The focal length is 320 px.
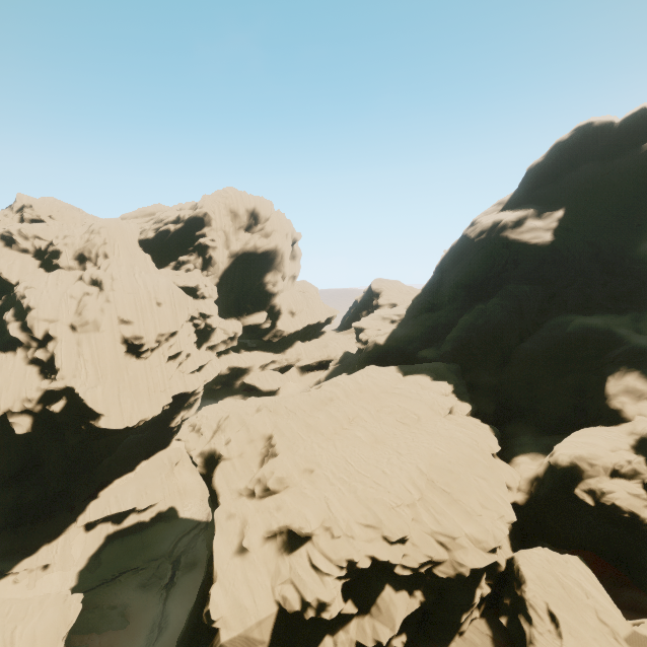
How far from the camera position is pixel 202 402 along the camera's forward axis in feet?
247

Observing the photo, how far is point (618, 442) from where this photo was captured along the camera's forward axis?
70.3 feet

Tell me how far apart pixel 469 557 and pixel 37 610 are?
3408 centimetres

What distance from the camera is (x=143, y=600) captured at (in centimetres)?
3655

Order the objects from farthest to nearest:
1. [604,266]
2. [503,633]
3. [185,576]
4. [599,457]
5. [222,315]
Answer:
[222,315] → [185,576] → [604,266] → [599,457] → [503,633]

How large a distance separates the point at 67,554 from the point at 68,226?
5379 cm

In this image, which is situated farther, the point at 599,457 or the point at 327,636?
the point at 599,457

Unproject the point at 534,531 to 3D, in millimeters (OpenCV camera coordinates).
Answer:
(15960, 15746, 24523)

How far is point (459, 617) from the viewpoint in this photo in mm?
18268

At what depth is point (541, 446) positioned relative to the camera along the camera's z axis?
27228 millimetres

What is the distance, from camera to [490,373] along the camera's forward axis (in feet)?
120

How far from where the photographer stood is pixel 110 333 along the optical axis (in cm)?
4633

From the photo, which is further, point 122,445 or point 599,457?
point 122,445

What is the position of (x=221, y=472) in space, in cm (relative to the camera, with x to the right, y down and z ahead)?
(-908, 1322, 2887)

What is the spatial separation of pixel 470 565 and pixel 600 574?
1800 centimetres

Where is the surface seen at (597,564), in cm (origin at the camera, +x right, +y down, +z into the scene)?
(2293, 2015, 2715)

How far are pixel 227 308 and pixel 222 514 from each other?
191 feet

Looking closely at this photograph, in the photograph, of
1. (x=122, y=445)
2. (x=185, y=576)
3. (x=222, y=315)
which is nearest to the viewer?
(x=185, y=576)

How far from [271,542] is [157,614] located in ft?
80.9

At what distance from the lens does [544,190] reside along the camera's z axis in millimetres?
42799

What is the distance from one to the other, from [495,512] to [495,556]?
248cm

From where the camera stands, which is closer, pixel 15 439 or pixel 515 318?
pixel 515 318

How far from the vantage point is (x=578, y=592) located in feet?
56.4
